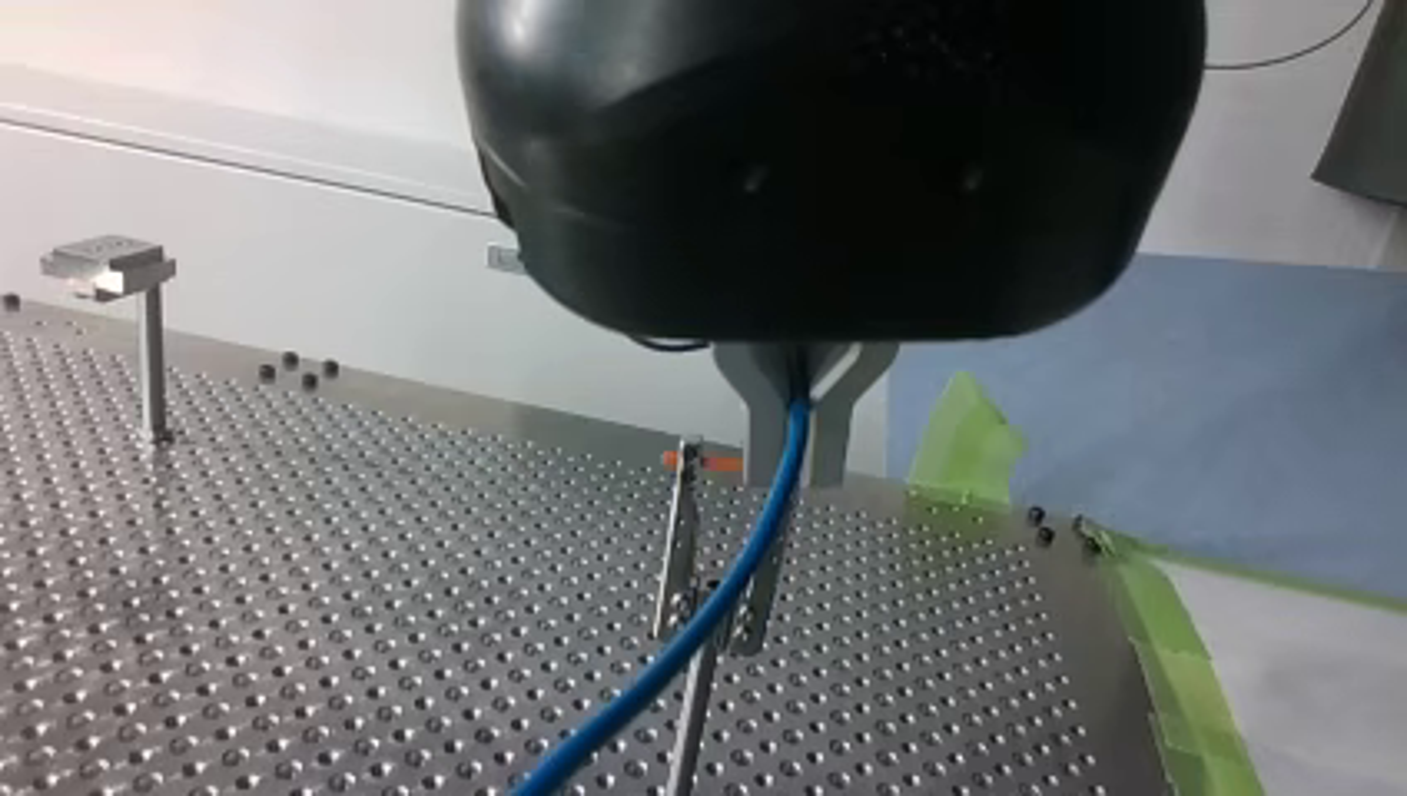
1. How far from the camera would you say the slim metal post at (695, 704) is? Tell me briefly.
In this image, the depth of the slim metal post at (695, 704) is roughly 30.5 cm.
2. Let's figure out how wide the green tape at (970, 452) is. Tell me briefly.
The width of the green tape at (970, 452) is 6.9 cm.
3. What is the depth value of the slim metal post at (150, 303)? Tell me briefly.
The slim metal post at (150, 303) appears at a camera distance of 54.1 cm.
